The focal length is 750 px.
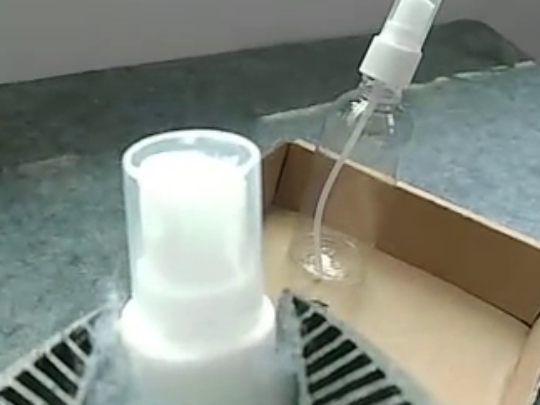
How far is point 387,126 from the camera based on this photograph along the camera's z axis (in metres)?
0.350

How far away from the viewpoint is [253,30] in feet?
1.957

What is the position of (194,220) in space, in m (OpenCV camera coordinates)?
(-0.010, 0.002, 0.104)

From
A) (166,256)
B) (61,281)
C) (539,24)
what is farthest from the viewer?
(539,24)

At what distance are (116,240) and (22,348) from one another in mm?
86

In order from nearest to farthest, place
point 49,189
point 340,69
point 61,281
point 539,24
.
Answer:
1. point 61,281
2. point 49,189
3. point 340,69
4. point 539,24

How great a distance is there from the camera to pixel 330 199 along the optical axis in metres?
0.379

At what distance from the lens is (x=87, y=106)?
475mm

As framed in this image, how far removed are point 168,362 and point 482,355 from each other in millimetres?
287

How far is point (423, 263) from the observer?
0.407m

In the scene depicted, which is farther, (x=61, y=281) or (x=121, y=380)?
(x=61, y=281)

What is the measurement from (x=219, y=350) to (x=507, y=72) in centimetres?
59.5

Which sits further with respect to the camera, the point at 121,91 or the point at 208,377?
the point at 121,91

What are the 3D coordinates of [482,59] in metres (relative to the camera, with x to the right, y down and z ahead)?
(0.176, -0.120, 0.667)

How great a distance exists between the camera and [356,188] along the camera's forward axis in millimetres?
374

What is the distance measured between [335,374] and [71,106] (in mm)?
398

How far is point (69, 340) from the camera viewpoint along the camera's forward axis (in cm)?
11.8

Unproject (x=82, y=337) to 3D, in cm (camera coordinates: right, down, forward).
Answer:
(-3.0, 2.2, 11.8)

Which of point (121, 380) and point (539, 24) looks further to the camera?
point (539, 24)

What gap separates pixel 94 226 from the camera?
0.382 meters

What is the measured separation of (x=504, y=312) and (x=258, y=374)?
0.310 meters

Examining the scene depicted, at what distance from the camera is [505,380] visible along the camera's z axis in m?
0.357

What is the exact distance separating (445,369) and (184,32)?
0.316 m
